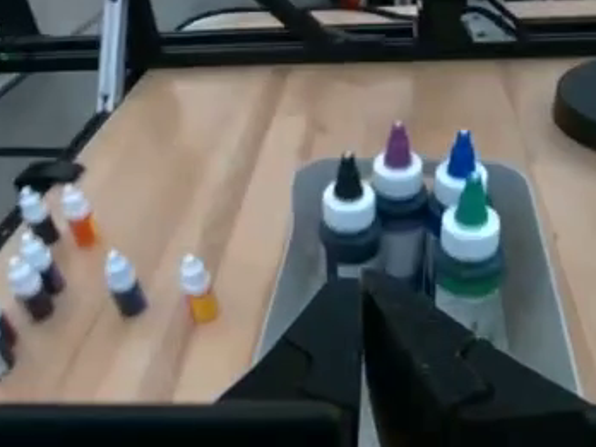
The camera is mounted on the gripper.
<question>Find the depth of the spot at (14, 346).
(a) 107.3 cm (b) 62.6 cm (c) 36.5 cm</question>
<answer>(c) 36.5 cm</answer>
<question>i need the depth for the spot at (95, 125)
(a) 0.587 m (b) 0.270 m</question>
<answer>(a) 0.587 m</answer>
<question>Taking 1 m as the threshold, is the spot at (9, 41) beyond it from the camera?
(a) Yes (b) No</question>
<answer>(b) No</answer>
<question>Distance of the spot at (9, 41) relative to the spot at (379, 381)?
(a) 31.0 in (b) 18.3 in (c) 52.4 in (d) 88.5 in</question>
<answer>(a) 31.0 in</answer>
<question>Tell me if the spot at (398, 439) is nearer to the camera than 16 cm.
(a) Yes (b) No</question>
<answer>(a) Yes</answer>
